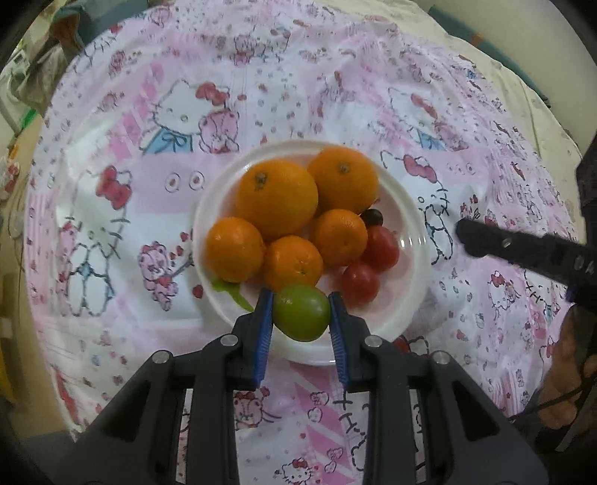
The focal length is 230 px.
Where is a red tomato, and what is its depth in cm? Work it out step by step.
Location: (359, 282)
Endpoints: (340, 289), (378, 276)
Size in the image = √((378 - 340)² + (289 - 276)²) = 40 px
Real size ≈ 3.1 cm
Depth = focal length × real size / size in the image = 230 × 3.1 / 40 = 17.8 cm
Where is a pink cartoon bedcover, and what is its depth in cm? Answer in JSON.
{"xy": [187, 84], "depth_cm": 21.6}
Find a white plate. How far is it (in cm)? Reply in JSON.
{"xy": [388, 315], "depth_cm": 16.3}
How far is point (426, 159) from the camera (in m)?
0.243
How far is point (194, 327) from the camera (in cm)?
14.3
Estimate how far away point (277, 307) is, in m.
0.109
